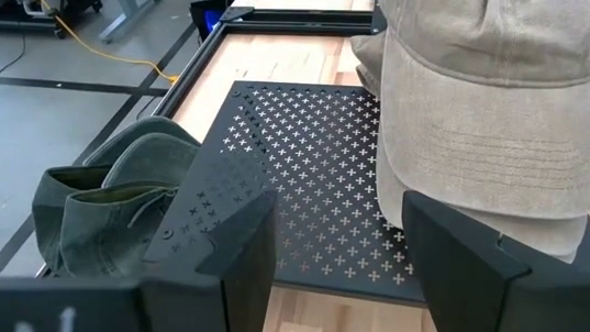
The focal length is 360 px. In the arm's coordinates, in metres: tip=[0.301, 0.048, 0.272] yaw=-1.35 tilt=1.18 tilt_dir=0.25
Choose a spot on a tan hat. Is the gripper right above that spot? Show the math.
Tan hat: pixel (508, 61)
Where the gripper would land: below the image
Gap right in the image ≈ 0.099 m
Gap up in the image ≈ 0.113 m
Image right, in the arm's axes = (cos(yaw), sin(yaw)) = (cos(-1.35), sin(-1.35)) = (0.219, -0.976)
Image up, in the arm's axes = (-sin(yaw), cos(yaw)) = (0.976, 0.219)
Move = gap right · image right + gap up · image up = 0.099 · (0.219, -0.976) + 0.113 · (0.976, 0.219) = (0.132, -0.072) m
Target = tip + move = (0.301, 0.048) + (0.132, -0.072) = (0.433, -0.024) m
Length of the move = √(0.132² + (-0.072)²) = 0.150 m
Lined up (within 0.02 m)? 0.150 ≥ 0.02, so no
